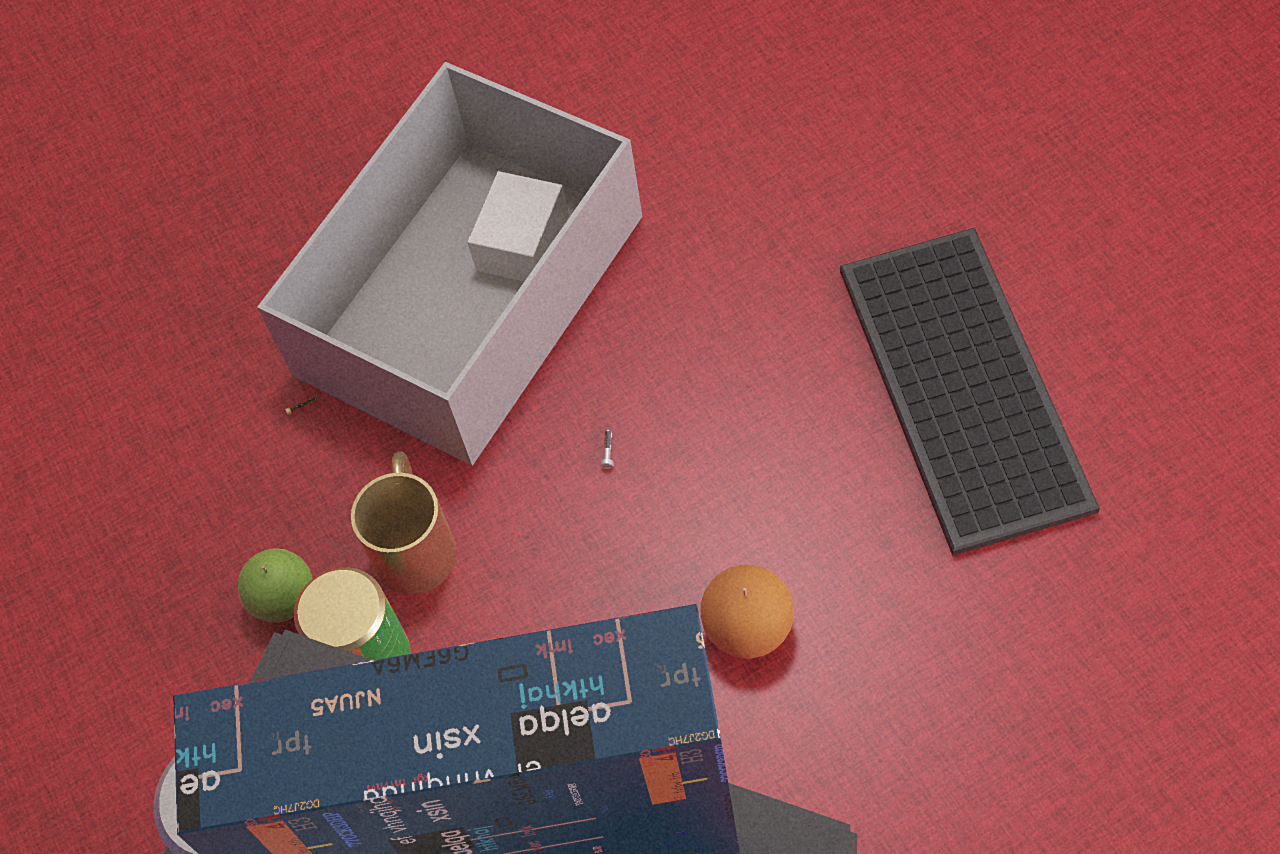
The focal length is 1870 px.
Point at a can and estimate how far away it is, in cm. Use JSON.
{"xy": [350, 615], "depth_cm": 148.5}
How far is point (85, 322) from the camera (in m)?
1.776
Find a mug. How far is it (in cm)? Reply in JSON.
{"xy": [401, 523], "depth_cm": 163.9}
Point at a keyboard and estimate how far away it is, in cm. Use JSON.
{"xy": [967, 392], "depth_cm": 163.4}
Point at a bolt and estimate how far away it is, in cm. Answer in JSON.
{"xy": [607, 452], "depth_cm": 164.9}
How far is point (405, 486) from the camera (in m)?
1.584
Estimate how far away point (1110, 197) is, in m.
1.737
